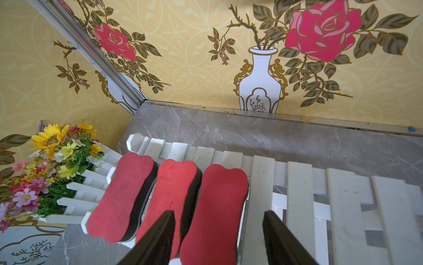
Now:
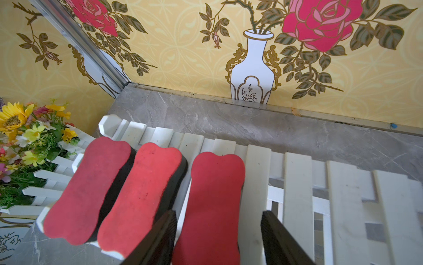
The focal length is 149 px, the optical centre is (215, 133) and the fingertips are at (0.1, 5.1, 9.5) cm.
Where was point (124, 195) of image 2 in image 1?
[153, 205]
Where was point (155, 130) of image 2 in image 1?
[172, 145]
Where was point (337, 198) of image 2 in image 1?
[337, 203]
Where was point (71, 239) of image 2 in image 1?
[109, 237]
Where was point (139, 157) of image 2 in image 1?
[161, 172]
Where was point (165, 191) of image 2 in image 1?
[186, 199]
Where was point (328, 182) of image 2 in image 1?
[328, 187]
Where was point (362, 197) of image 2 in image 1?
[361, 202]
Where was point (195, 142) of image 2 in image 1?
[207, 155]
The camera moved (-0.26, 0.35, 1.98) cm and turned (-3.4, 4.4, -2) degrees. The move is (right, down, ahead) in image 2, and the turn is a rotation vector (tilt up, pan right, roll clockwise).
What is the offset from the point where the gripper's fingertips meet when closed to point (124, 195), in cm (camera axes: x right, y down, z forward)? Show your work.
Same point in image 1: (153, 205)
Lens distortion: small, but non-square pixels can throw off triangulation
Estimated depth ≈ 9.9 cm
Right of the camera ≈ -6.1 cm
Down from the camera ≈ 3.9 cm
From the fingertips = (right, down, depth) − fingertips = (-6.1, 3.9, 9.9) − (0.1, 5.1, 9.5) = (-6.2, -1.2, 0.4) cm
If I closed now, would that point be between the fingertips? no
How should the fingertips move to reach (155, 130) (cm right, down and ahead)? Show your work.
Same point in image 1: (172, 145)
Lens distortion: small
With the camera's turn undone = (172, 145) rotated by (3.4, -4.4, 2) degrees = (159, 135)
Disparity in y = 135 − 130 = 5 px, too small to triangulate
Estimated depth ≈ 15.0 cm
Right of the camera = (x − centre x) × depth / focal length = (155 − 215) × 15.0 / 149 = -6.0 cm
Down from the camera = (y − centre y) × depth / focal length = (130 − 133) × 15.0 / 149 = -0.3 cm
From the fingertips = (right, down, depth) − fingertips = (-6.0, -0.3, 15.0) − (0.1, 5.1, 9.5) = (-6.1, -5.4, 5.5) cm
If I closed now, would that point be between the fingertips? no
